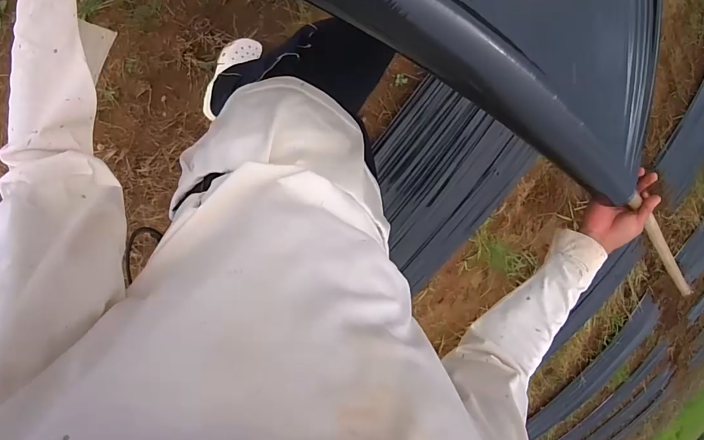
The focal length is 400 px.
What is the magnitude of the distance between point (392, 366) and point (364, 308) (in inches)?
2.27

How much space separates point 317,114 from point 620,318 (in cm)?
301.5

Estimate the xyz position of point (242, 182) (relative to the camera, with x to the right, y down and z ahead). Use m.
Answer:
(-0.099, -0.034, 0.352)

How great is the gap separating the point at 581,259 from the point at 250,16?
3.693ft

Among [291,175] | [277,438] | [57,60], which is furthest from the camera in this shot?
[291,175]

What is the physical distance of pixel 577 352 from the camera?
2314mm

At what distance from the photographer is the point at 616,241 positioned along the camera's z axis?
48.0 centimetres

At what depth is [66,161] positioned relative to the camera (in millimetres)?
261

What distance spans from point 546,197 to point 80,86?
195.0 centimetres

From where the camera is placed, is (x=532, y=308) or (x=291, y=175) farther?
(x=532, y=308)

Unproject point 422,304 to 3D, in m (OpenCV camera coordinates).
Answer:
(0.350, 0.412, 1.889)

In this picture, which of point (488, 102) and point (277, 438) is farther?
point (488, 102)

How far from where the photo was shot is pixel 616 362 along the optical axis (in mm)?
2695

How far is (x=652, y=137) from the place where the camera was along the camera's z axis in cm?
162.3

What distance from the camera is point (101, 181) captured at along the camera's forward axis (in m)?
0.284

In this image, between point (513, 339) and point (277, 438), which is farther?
point (513, 339)

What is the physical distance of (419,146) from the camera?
1.348 metres

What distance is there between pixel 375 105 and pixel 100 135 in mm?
937

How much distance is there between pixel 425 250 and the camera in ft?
4.971

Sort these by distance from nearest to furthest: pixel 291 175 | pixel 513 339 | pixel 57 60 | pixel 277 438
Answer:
pixel 277 438, pixel 57 60, pixel 291 175, pixel 513 339

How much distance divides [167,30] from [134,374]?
1148 mm

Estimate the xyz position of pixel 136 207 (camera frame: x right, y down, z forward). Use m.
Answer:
(-0.820, -0.040, 1.361)

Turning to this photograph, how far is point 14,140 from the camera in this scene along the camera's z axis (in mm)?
234
